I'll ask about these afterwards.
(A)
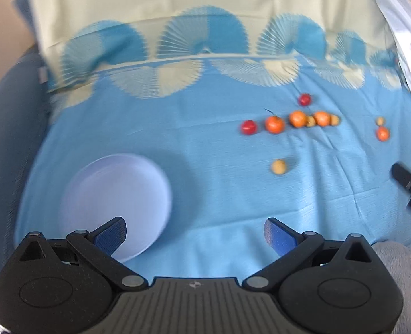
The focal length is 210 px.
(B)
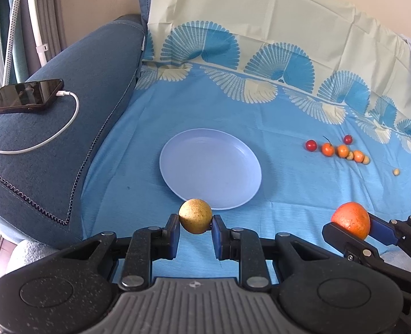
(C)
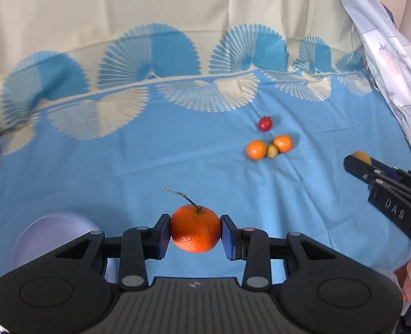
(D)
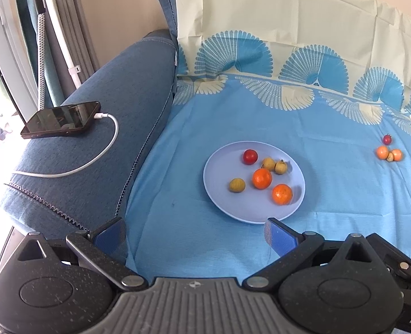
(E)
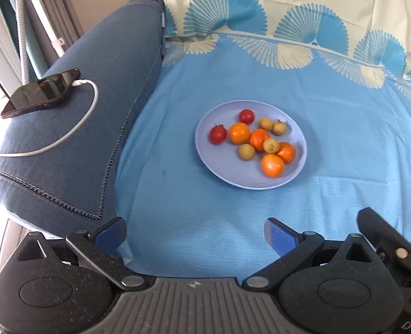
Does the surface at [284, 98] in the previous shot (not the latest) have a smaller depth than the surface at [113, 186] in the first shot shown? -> No.
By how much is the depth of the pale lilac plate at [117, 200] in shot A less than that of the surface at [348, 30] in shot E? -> 13.9 centimeters.
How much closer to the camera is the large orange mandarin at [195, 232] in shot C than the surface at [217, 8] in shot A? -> 33.6 centimeters.
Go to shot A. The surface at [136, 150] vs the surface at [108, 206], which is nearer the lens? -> The surface at [108, 206].
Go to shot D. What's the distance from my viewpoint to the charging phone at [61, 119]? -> About 28.2 centimeters.
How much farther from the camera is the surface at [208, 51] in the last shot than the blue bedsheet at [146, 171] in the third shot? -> 15.9 centimeters.
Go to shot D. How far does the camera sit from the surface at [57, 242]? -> About 8.0 centimeters.
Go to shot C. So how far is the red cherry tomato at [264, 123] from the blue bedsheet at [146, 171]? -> About 25.5 centimeters.
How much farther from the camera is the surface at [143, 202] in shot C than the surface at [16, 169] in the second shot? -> 14.5 centimeters.
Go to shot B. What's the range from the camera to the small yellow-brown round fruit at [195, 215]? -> About 14.2 centimeters.
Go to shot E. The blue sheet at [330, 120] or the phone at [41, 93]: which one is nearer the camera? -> The phone.
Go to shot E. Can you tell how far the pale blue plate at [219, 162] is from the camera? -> About 34.6 centimeters.
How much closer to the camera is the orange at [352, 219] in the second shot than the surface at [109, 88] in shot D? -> 23.8 centimeters.
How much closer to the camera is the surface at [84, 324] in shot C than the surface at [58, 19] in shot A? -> 31.7 centimeters.
